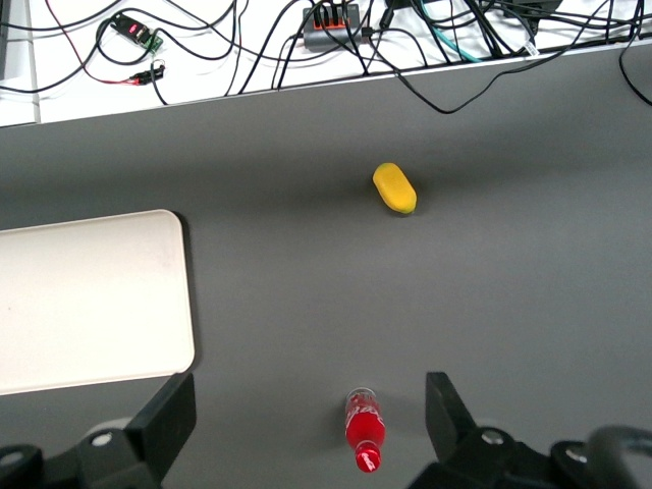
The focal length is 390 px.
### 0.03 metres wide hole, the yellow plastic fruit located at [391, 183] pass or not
no

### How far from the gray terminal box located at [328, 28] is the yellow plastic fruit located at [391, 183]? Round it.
0.28 metres

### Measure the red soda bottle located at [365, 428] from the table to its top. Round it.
0.18 metres

